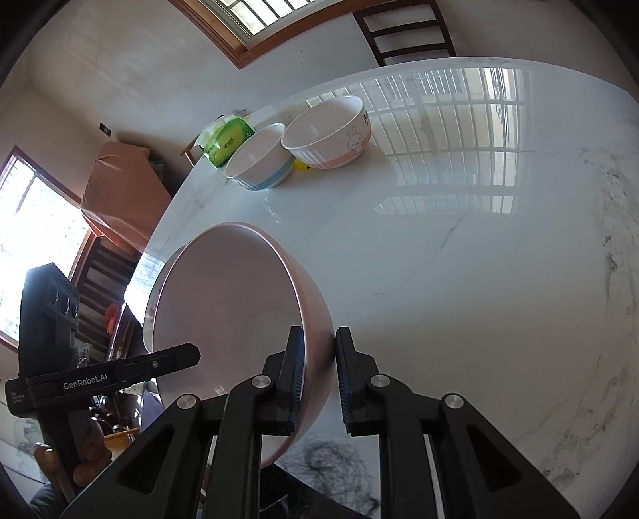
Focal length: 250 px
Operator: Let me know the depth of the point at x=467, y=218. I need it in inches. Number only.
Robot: 6.9
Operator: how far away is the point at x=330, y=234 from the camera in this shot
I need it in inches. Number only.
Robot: 9.7
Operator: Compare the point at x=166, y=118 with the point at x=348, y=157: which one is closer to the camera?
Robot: point at x=348, y=157
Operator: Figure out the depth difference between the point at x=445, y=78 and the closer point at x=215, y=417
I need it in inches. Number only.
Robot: 8.5
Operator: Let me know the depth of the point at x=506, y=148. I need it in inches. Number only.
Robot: 7.0
